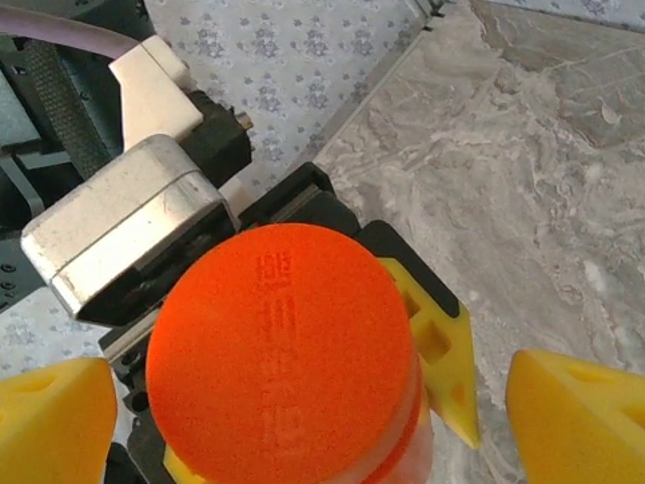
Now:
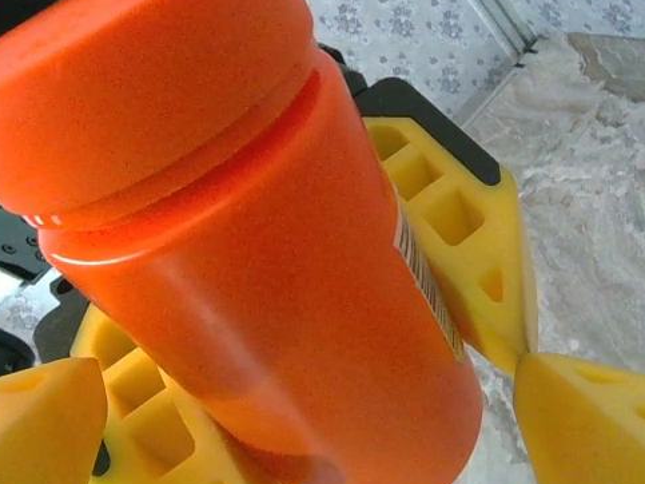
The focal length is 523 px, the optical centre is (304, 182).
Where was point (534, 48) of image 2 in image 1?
[441, 12]
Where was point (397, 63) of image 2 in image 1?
[311, 26]
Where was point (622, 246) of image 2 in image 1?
[515, 206]
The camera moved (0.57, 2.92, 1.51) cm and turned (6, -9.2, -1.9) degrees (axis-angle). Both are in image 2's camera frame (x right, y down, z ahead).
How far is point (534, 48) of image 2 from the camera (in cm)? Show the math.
Match in image 1: (441, 12)
Lens distortion: small
With the camera's turn undone = (441, 12) rotated by (-6, 9.2, 1.9) degrees = (535, 69)
Shift in y = 69 - 48 = 21 px
Pixels from centre = 69 - 182 = -113 px
Depth = (focal length × move down - pixels from centre × move ahead) / shift = (523 × 2.92 - (-113) × 1.51) / 21 = (1527.16 - (-170.63)) / 21 = 1697.79 / 21 = 80.8 cm
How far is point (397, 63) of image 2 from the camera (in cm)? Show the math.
Match in image 1: (311, 26)
Lens distortion: small
With the camera's turn undone = (311, 26) rotated by (-6, 9.2, 1.9) degrees = (399, 84)
Shift in y = 84 - 63 = 21 px
Pixels from centre = 84 - 182 = -98 px
Depth = (focal length × move down - pixels from centre × move ahead) / shift = (523 × 2.92 - (-98) × 1.51) / 21 = (1527.16 - (-147.98)) / 21 = 1675.14 / 21 = 79.8 cm
